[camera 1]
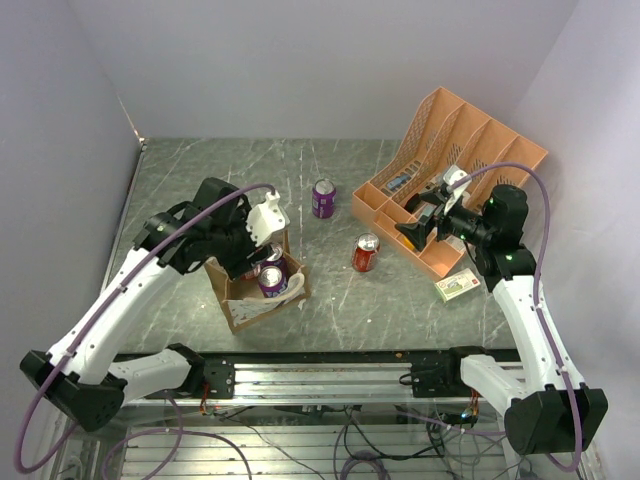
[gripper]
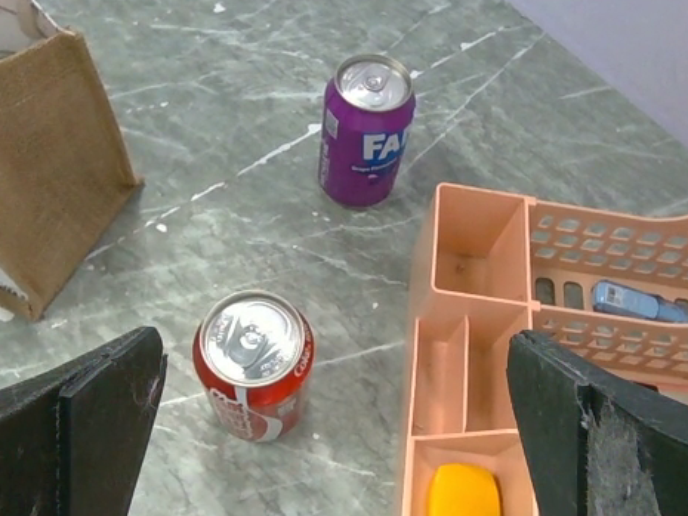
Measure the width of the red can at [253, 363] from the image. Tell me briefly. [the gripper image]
61 mm, roughly.

